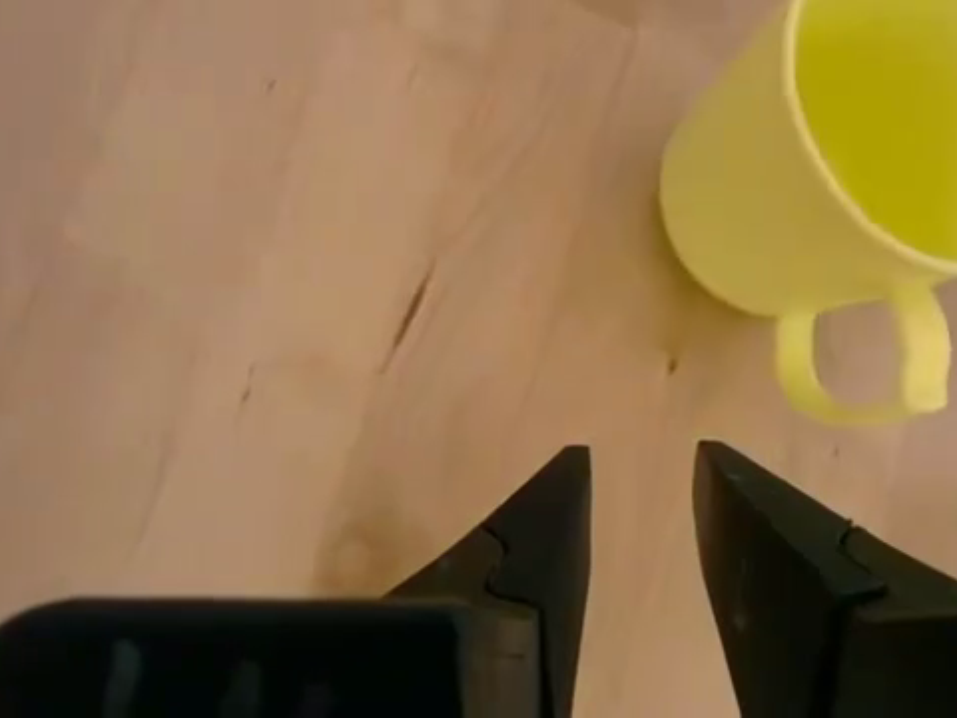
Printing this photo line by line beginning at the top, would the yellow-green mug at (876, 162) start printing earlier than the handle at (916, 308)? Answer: yes
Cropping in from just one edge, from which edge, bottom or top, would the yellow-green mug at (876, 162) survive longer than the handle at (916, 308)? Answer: bottom
